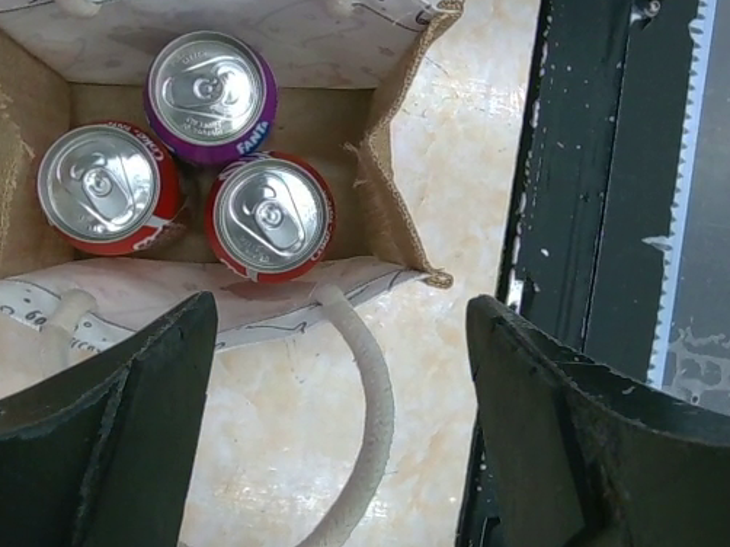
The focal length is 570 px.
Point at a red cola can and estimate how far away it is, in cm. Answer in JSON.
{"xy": [271, 208], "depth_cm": 26.7}
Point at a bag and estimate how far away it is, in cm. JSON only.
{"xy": [55, 47], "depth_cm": 28.7}
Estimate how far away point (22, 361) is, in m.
0.36
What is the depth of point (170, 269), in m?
0.34
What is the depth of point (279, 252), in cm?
26.7
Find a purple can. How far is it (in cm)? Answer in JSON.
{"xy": [210, 90], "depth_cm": 26.4}
